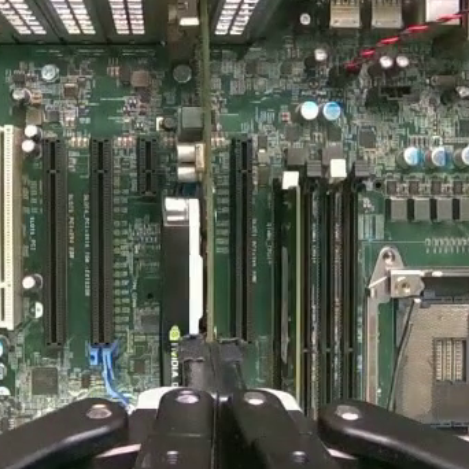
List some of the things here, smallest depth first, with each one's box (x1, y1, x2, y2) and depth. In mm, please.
black PCI slot: [89, 139, 114, 344]; 229 mm
black PCI slot: [136, 136, 159, 197]; 229 mm
black PCI slot: [43, 139, 69, 346]; 233 mm
black RAM slot: [229, 136, 254, 341]; 236 mm
black RAM slot: [296, 180, 315, 416]; 237 mm
black PCI slot: [318, 178, 359, 406]; 239 mm

